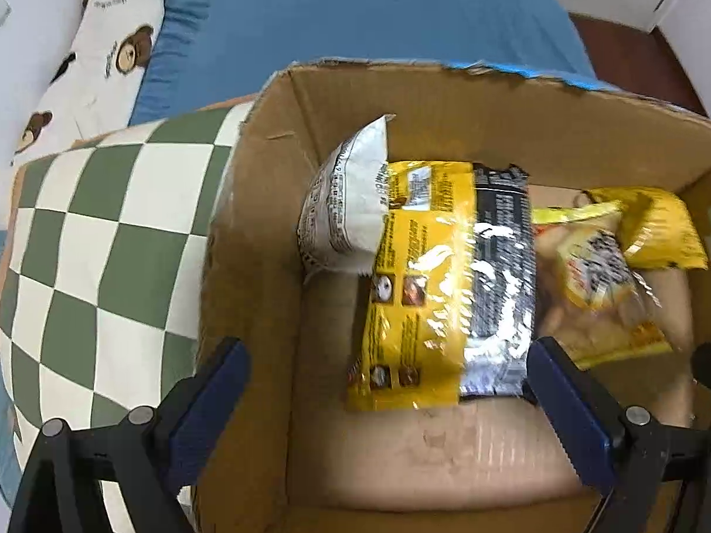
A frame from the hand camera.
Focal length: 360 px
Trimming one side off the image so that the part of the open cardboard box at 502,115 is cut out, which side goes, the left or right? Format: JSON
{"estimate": "right"}
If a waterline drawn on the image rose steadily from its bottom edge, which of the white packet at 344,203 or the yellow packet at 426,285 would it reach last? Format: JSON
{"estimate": "the white packet"}
